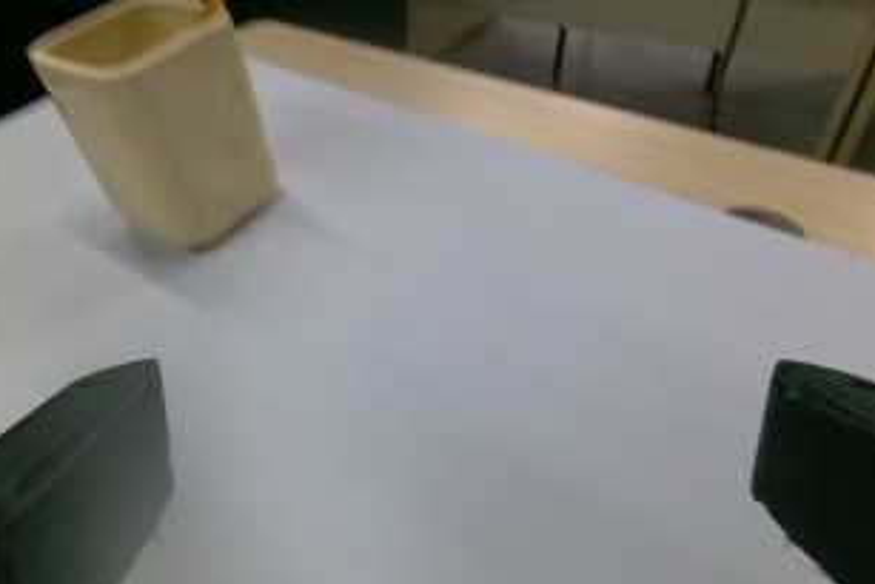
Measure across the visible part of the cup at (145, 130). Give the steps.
Actual span ~ 10.1 cm
Opposite edges: (86, 160), (249, 79)
Span in pixels = sqrt((249 - 86)**2 + (160 - 79)**2) = 182 px
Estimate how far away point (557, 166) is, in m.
0.373
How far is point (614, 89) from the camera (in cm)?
164.6
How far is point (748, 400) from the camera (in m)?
0.249
